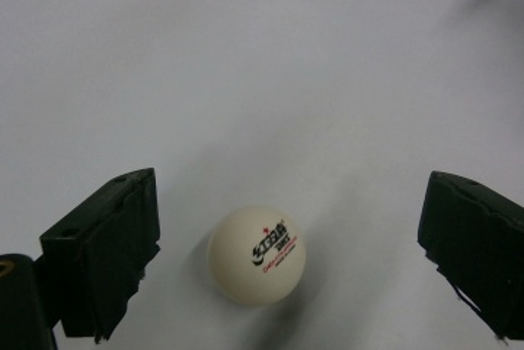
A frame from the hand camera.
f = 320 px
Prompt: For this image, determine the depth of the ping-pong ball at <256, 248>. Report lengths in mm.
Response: In this image, the depth of the ping-pong ball at <256, 248> is roughly 111 millimetres.

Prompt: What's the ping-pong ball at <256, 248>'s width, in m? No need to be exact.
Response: The width of the ping-pong ball at <256, 248> is 0.04 metres.

